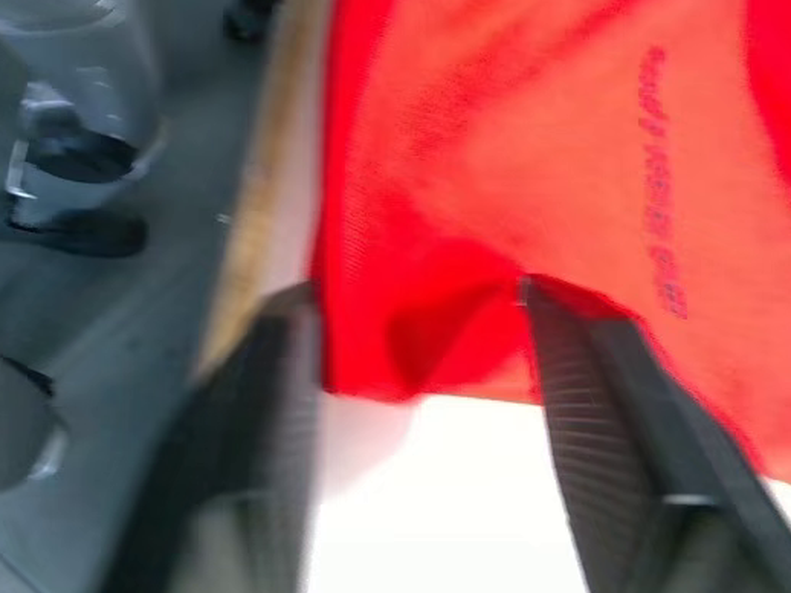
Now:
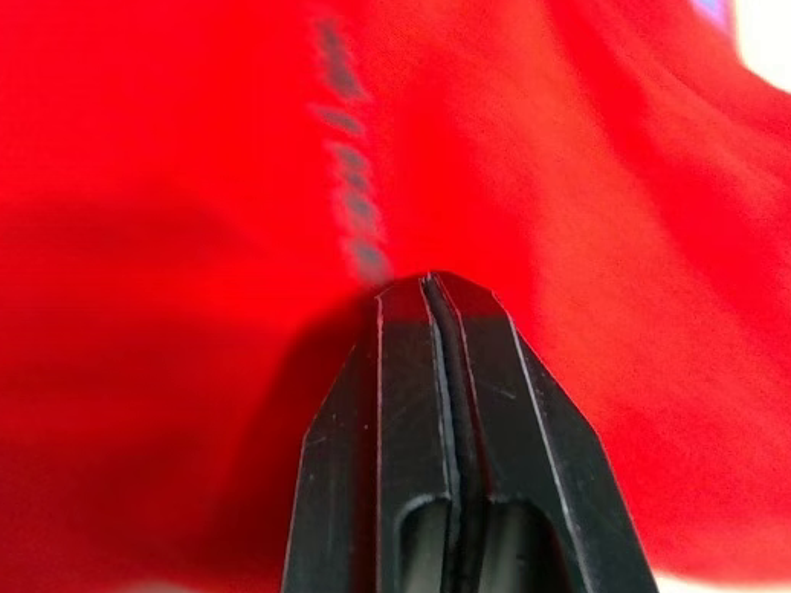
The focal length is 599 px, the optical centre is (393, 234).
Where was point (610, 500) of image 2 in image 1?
on the gripper
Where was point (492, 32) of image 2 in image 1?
[775, 140]
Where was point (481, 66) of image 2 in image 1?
[768, 159]
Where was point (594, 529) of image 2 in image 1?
on the gripper
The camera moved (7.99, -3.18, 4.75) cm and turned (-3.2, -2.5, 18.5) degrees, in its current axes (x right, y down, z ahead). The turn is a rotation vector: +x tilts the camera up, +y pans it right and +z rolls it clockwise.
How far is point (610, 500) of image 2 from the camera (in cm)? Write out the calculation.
Match in image 1: it moves with the camera, so can't triangulate
Depth by eye ≈ 5.7 cm
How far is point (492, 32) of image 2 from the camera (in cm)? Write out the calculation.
Match in image 1: (775, 140)
Lens distortion: small
Corrected for the turn = (775, 140) rotated by (3.2, 2.5, -18.5) degrees = (761, -24)
Parallax in x = 761 − 492 = 269 px
Pixels from centre = 761 − 393 = 368 px
Depth = (focal length × move right − pixels from centre × move ahead) ÷ parallax = (599 × 7.99 − 368 × 4.75) ÷ 269 = (4786.01 − 1748) ÷ 269 = 3038.01 ÷ 269 = 11.3 cm
